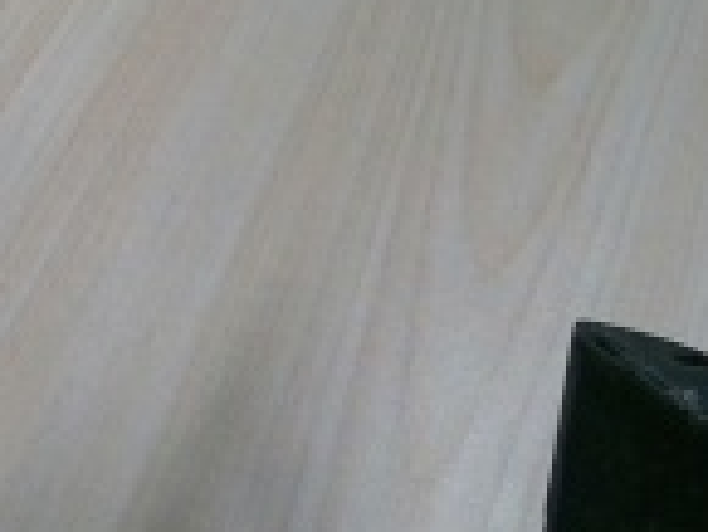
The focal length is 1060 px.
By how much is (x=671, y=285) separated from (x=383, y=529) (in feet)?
0.24

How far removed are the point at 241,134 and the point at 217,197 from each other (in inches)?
0.52

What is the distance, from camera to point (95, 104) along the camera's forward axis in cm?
16.4

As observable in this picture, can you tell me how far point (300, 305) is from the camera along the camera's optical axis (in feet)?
0.53

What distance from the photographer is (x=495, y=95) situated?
197 mm

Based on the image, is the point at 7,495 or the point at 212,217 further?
the point at 212,217

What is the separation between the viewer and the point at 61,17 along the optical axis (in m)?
0.17

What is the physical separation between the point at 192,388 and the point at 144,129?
44 millimetres

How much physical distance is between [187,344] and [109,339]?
0.038ft

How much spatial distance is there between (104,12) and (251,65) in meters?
0.03

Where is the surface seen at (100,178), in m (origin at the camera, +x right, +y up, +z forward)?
(-0.039, 0.013, 0.158)

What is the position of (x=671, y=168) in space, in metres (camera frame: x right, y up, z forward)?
(0.055, 0.017, 0.205)

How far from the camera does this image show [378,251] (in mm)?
172

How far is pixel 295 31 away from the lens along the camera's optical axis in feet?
0.61

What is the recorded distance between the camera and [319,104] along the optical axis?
182 mm

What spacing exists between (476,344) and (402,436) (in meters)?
0.02

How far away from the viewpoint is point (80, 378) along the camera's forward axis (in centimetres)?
14.3

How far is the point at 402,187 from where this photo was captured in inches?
7.08

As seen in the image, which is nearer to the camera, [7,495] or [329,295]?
[7,495]

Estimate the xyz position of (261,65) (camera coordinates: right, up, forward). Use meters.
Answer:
(-0.016, 0.033, 0.180)
